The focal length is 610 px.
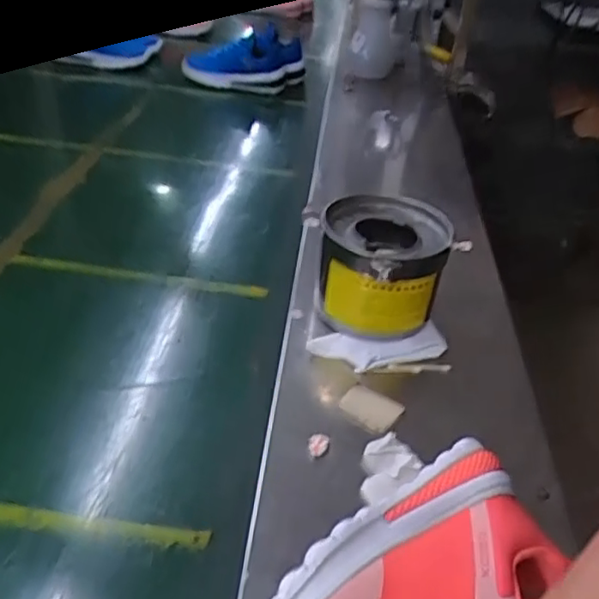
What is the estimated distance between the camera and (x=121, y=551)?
486 millimetres

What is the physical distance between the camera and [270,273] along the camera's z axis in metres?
1.05

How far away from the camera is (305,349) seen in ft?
2.14

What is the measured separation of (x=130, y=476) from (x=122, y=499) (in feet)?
0.07

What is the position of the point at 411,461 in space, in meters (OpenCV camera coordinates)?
(0.098, 0.142, 0.533)

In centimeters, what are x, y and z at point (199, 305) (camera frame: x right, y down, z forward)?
(-12.4, 0.7, 75.6)

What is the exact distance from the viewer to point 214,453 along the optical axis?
0.57m

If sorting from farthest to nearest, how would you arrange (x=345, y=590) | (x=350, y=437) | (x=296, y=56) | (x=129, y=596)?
(x=296, y=56)
(x=350, y=437)
(x=129, y=596)
(x=345, y=590)

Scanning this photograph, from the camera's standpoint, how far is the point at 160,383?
2.130ft

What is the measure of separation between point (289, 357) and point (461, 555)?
27.9 centimetres

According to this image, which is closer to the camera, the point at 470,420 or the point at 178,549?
the point at 178,549

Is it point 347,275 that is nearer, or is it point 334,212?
point 347,275

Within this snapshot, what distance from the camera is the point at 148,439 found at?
1.865 feet

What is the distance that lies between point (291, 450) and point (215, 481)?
72mm

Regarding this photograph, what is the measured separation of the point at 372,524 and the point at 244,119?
3.589ft

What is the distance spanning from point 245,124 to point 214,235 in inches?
17.52

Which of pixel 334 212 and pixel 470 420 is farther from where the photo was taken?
pixel 334 212

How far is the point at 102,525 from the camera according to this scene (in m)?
0.50

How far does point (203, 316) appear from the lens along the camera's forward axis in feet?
2.44

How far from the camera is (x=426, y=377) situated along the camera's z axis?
0.64 meters

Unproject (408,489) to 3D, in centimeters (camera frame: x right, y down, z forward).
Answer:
(7.5, 13.1, 42.0)

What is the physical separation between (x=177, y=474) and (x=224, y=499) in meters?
0.05

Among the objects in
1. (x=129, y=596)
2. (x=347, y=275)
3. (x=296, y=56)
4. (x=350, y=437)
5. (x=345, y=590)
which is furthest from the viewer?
(x=296, y=56)
